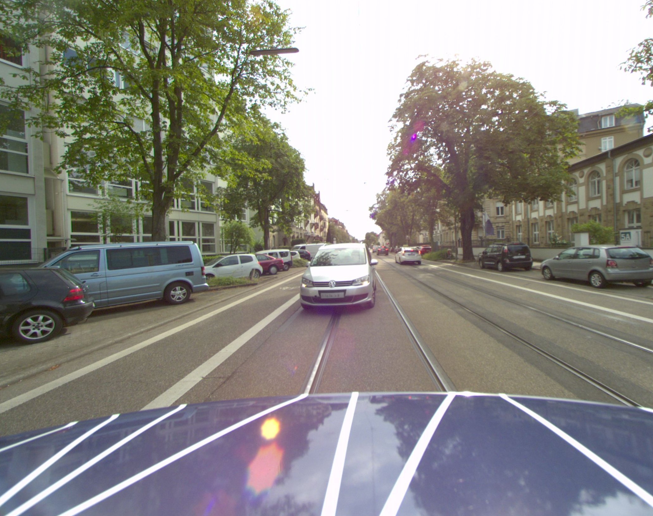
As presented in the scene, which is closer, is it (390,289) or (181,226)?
(390,289)

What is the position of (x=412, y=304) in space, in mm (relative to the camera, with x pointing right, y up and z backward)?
(2482, -1314, -7955)

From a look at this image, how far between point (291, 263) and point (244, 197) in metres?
5.77

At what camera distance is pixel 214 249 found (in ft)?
91.5

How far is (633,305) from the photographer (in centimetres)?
672

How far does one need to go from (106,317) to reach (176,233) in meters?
17.0

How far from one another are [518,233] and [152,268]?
3673cm

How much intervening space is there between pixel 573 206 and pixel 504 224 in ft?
62.8

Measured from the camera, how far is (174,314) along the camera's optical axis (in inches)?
341

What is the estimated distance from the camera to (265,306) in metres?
9.06

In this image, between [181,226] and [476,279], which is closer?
[476,279]

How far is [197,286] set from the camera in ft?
31.7

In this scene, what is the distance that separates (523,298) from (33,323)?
37.6 ft

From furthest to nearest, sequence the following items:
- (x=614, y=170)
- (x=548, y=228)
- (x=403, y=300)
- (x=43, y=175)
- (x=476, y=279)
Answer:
(x=548, y=228), (x=614, y=170), (x=43, y=175), (x=476, y=279), (x=403, y=300)

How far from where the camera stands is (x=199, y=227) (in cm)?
2621

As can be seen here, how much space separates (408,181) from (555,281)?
56.1 feet

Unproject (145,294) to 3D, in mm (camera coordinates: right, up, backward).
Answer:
(-5109, -1026, -8860)

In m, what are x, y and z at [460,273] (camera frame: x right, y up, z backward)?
(7.82, -0.88, -15.86)

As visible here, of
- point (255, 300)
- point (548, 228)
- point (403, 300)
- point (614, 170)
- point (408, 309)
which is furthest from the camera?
point (548, 228)

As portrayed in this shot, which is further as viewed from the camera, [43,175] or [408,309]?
[43,175]

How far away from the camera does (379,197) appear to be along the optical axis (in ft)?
224

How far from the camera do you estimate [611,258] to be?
847 centimetres

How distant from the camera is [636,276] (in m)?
7.98
